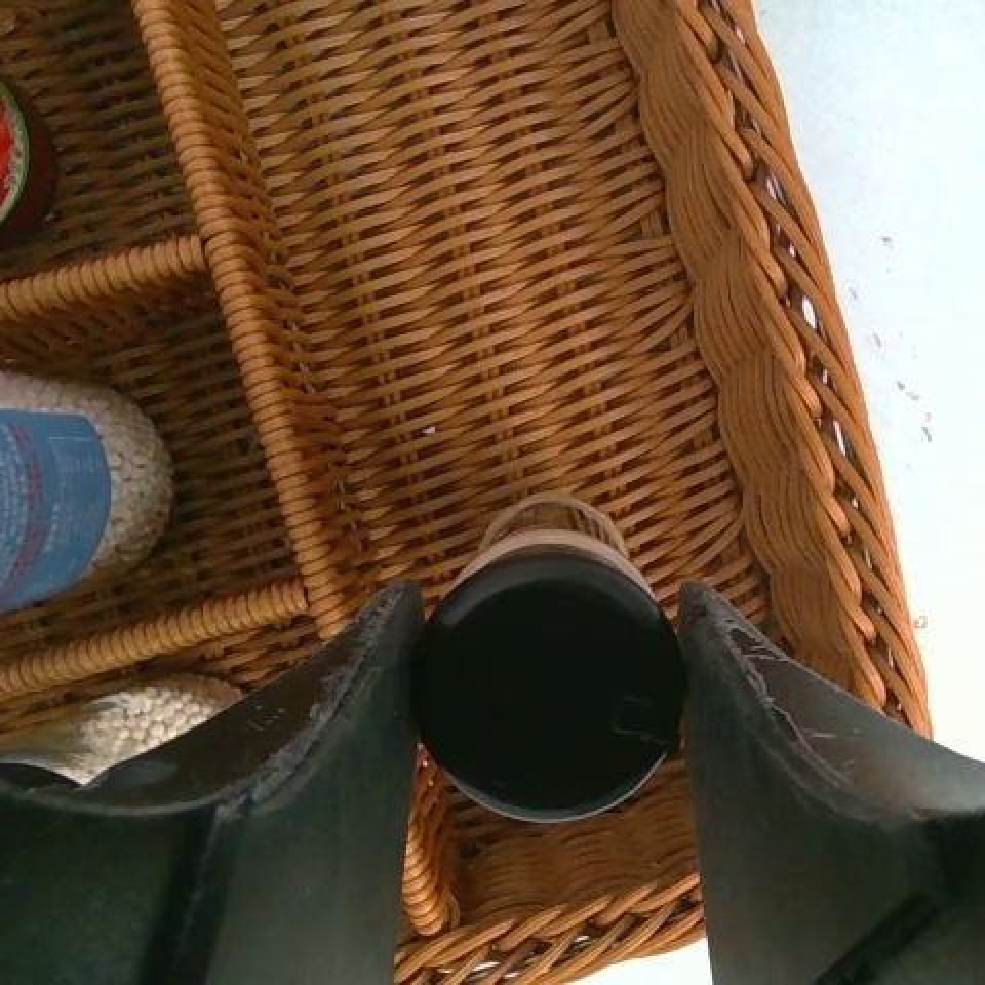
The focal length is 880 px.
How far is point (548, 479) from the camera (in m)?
0.254
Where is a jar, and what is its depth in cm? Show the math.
Pixel: (548, 667)
Edge pixels: (476, 559), (616, 802)
Size in pixels = √((616 − 476)² + (802 − 559)²) = 280 px
True size ≈ 4.2 cm
Distance from the camera = focal length × true size ÷ size in pixels = 880 × 4.2 ÷ 280 = 13.2 cm
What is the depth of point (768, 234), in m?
0.202
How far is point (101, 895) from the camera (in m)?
0.047
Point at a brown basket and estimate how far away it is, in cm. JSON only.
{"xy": [427, 251], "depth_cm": 25.2}
